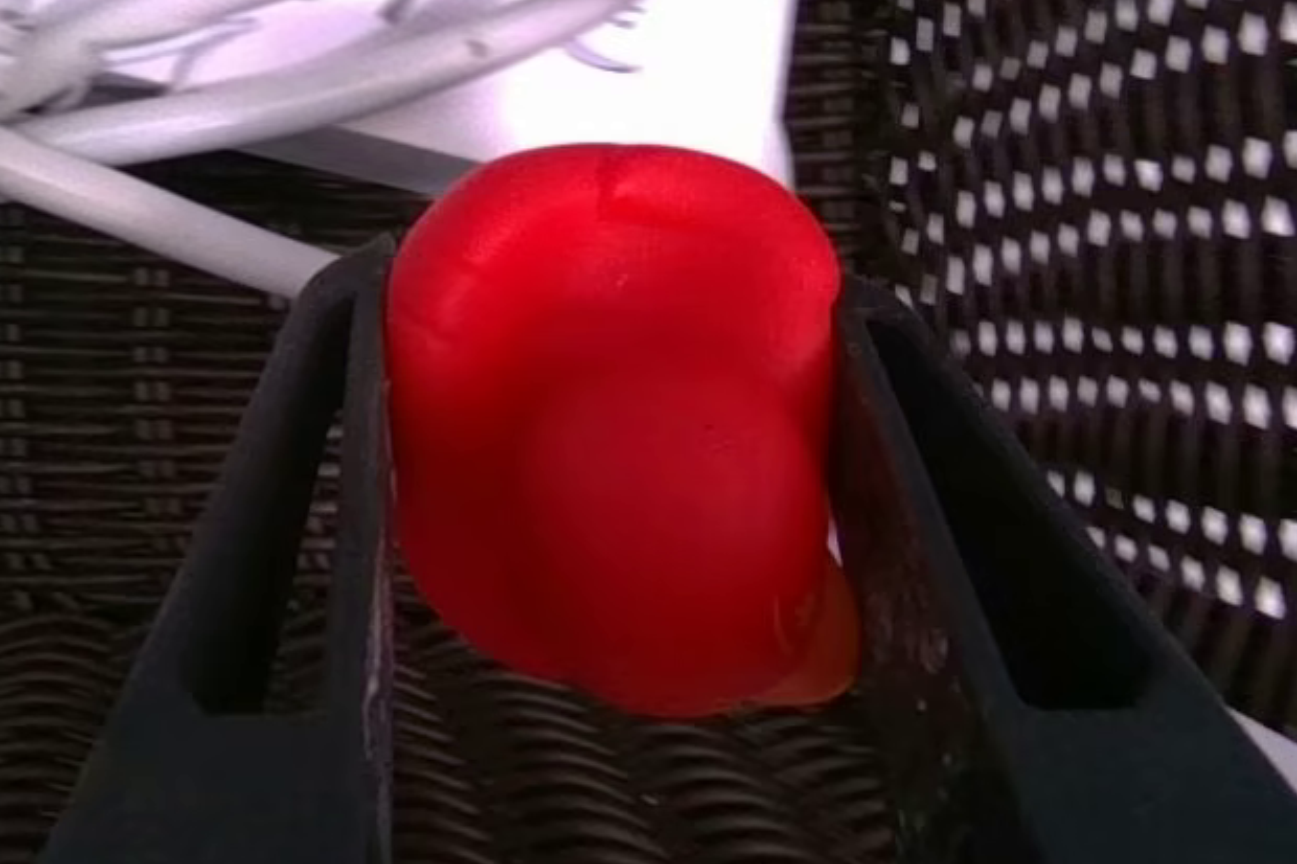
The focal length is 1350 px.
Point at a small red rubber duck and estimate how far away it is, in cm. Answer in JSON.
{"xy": [620, 446], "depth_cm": 11.4}
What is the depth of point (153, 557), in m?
0.210
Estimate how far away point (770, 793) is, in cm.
17.8
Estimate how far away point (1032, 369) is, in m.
0.200
